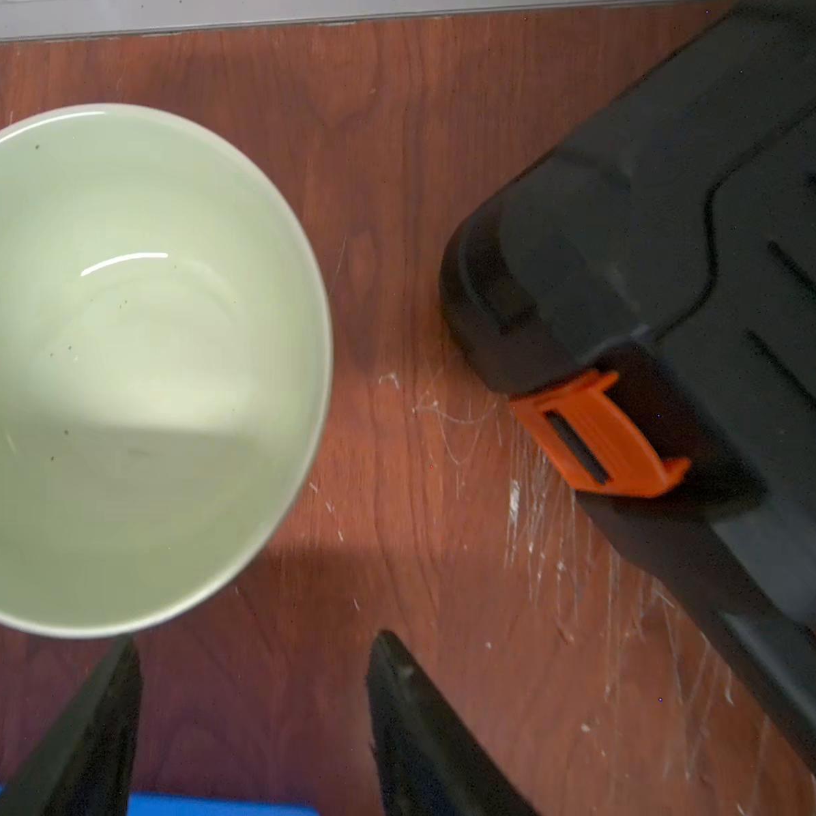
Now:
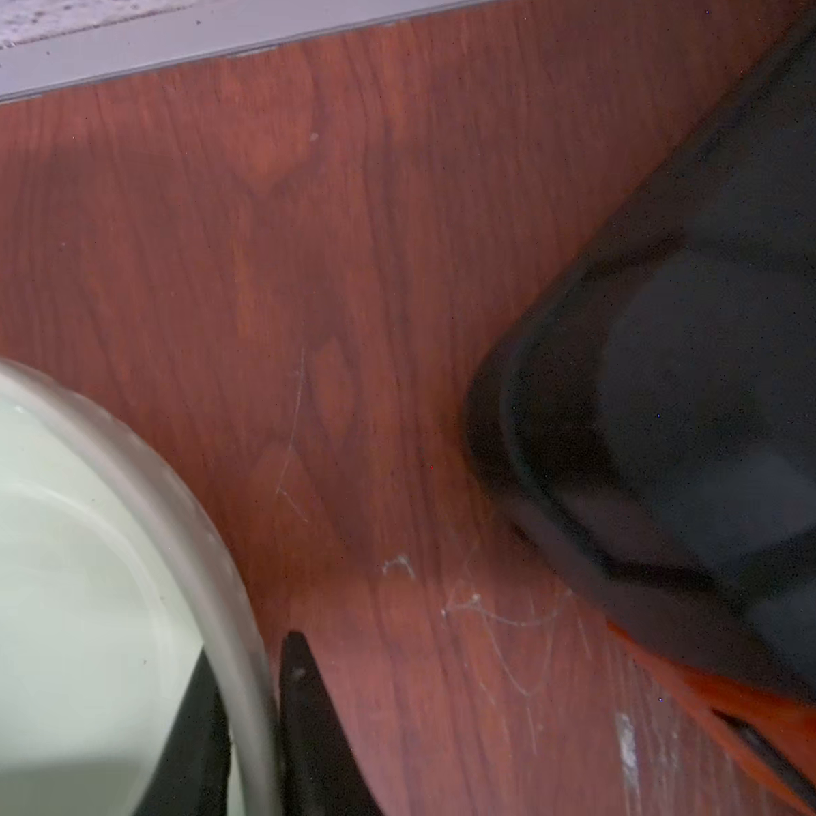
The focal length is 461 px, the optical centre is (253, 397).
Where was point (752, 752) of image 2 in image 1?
[561, 441]
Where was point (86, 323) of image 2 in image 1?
hidden
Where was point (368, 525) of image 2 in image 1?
[373, 352]
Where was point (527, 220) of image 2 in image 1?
[508, 167]
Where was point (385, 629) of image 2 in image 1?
[375, 417]
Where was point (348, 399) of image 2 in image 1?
[371, 271]
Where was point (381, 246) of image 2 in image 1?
[407, 172]
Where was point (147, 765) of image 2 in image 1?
[216, 472]
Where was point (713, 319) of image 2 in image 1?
[555, 186]
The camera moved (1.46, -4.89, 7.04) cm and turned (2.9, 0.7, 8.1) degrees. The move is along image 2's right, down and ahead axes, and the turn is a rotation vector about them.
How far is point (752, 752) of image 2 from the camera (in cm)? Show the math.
Same point in image 1: (561, 441)
Lens distortion: small, but non-square pixels can throw off triangulation
Estimated depth: about 7.7 cm
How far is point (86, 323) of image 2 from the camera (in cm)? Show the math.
Same point in image 1: hidden, so can't triangulate
Estimated depth: about 15.0 cm
